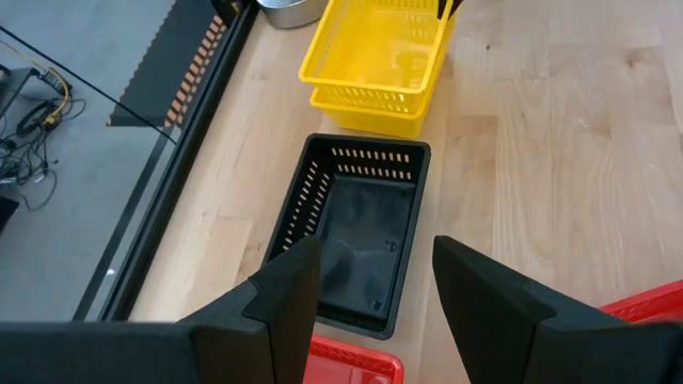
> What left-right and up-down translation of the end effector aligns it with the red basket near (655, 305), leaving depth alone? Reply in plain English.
Pointing the fingers straight at the red basket near (655, 305) calls for a shift of 8.1 in to the right and 3.9 in down.
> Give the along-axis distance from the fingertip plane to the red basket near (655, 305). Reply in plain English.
Along the tool axis, the red basket near (655, 305) sits beyond the tool tip by 4.0 in.
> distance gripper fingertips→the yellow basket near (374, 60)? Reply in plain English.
The yellow basket near (374, 60) is located 13.7 in from the end effector's fingertips.
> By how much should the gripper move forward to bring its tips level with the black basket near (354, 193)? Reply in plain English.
The along-axis distance from the fingertips to the black basket near (354, 193) works out to 9.2 in.
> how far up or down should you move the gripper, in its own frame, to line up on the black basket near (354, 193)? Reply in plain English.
In gripper coordinates, the vertical correction needed to align with the black basket near (354, 193) is 2.5 in down.
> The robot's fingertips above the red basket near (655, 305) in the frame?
Yes.
